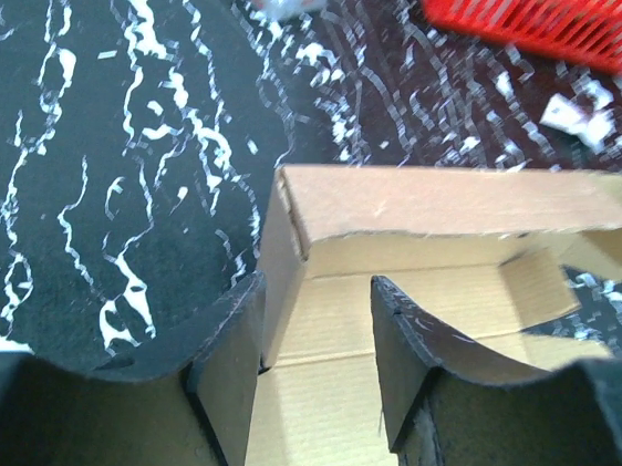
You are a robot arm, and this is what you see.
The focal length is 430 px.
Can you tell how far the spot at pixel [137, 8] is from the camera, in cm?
It's 32.6 centimetres away.
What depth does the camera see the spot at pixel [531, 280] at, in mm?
The spot at pixel [531, 280] sits about 285 millimetres away.
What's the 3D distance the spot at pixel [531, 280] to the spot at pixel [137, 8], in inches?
About 13.7 inches.
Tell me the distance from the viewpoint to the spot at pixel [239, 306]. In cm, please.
11.1 centimetres.
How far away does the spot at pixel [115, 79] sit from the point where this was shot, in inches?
About 11.5 inches.
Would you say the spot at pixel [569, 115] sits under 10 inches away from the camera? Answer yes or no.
No
